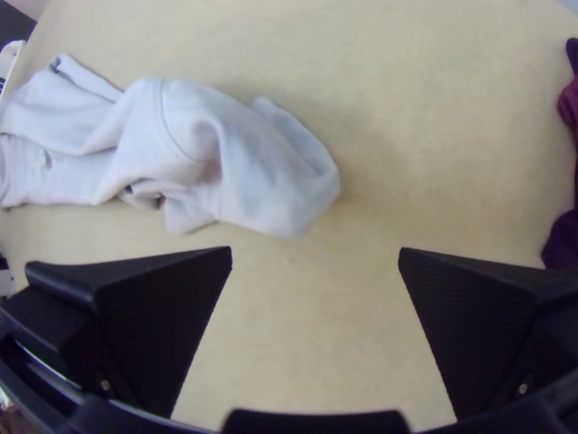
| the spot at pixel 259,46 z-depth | 0.196 meters |
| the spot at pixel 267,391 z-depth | 0.204 meters |
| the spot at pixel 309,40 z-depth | 0.188 meters |
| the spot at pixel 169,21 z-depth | 0.214 meters |
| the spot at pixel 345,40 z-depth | 0.182 meters |
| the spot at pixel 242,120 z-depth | 0.135 meters |
